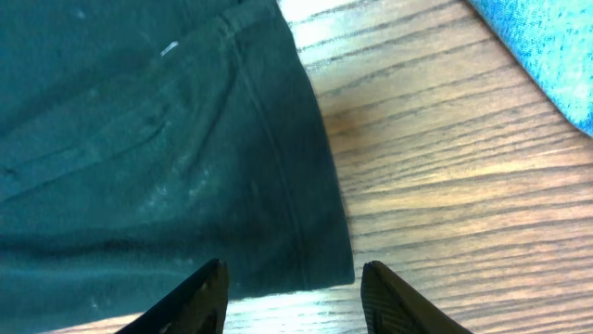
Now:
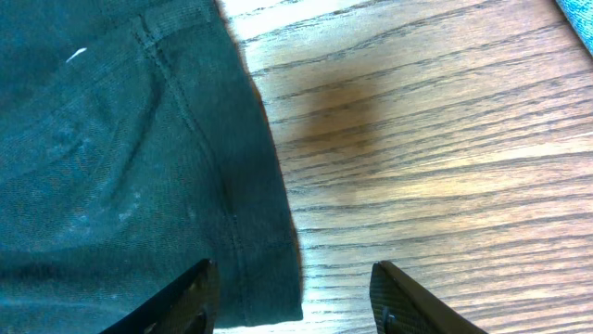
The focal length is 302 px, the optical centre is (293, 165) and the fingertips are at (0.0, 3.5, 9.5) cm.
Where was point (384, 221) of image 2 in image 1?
[379, 229]
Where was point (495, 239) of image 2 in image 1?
[477, 245]
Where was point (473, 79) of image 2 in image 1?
[446, 109]
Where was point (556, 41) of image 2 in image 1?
[512, 78]
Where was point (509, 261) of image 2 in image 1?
[491, 264]
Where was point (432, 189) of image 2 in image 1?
[418, 201]
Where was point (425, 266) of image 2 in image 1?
[417, 270]
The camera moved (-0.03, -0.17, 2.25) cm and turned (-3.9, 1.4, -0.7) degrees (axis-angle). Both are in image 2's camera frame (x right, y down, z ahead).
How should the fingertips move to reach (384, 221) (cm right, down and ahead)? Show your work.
In image 1: (379, 229)
Lens distortion: small
With the camera's turn undone = (379, 229) rotated by (3.9, -1.4, 0.7) degrees = (369, 208)
Parallax in x = 369 - 384 = -15 px
Pixels from centre = 369 - 293 = 76 px
Depth = (focal length * move right - pixels from centre * move ahead) / parallax = (302 * (-0.03) - 76 * 2.25) / (-15) = (-9.06 - 171) / (-15) = -180.06 / (-15) = 12.0 cm
Right of the camera = (x - centre x) * depth / focal length = (384 - 293) * 12.0 / 302 = 3.6 cm
Down from the camera = (y - centre y) * depth / focal length = (221 - 165) * 12.0 / 302 = 2.2 cm
Offset = (right, down, depth) - fingertips = (3.6, 2.2, 12.0) - (0.0, 3.5, 9.5) = (3.6, -1.3, 2.5) cm
If I closed now, would that point be between the fingertips? no
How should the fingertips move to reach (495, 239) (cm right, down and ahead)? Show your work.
In image 1: (477, 245)
Lens distortion: small
With the camera's turn undone = (477, 245) rotated by (3.9, -1.4, 0.7) degrees = (463, 225)
Parallax in x = 463 - 495 = -32 px
Pixels from centre = 463 - 293 = 170 px
Depth = (focal length * move right - pixels from centre * move ahead) / parallax = (302 * (-0.03) - 170 * 2.25) / (-32) = (-9.06 - 382.5) / (-32) = -391.56 / (-32) = 12.2 cm
Right of the camera = (x - centre x) * depth / focal length = (495 - 293) * 12.2 / 302 = 8.2 cm
Down from the camera = (y - centre y) * depth / focal length = (239 - 165) * 12.2 / 302 = 3.0 cm
Offset = (right, down, depth) - fingertips = (8.2, 3.0, 12.2) - (0.0, 3.5, 9.5) = (8.2, -0.5, 2.7) cm
If I closed now, would that point be between the fingertips? no
